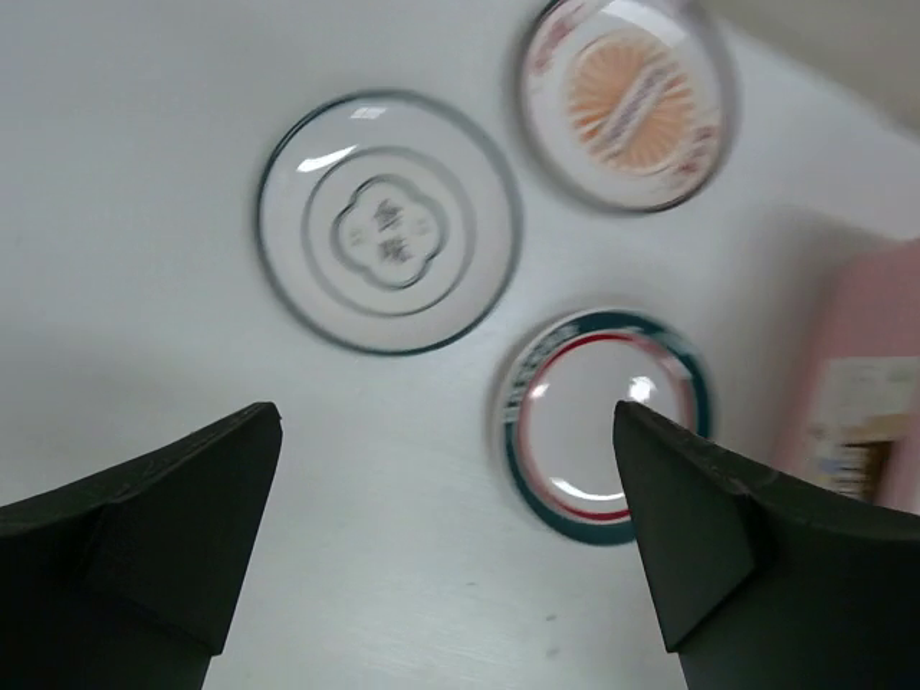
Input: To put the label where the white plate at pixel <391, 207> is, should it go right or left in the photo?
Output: left
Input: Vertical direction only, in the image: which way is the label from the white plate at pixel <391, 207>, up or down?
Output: down
